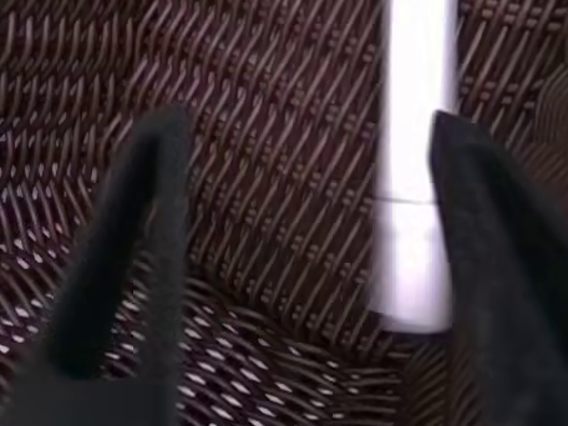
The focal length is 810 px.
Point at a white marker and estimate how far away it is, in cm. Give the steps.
Location: (420, 41)
Edge pixels: (382, 34), (456, 37)
Apparent span = √((456 - 382)² + (37 - 34)²) = 74 px
Real span ≈ 2.0 cm
Depth = focal length · real span / apparent span = 810 · 2.0 / 74 = 21.9 cm
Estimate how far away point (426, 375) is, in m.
0.22
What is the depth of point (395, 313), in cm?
23.1
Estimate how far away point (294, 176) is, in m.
0.25
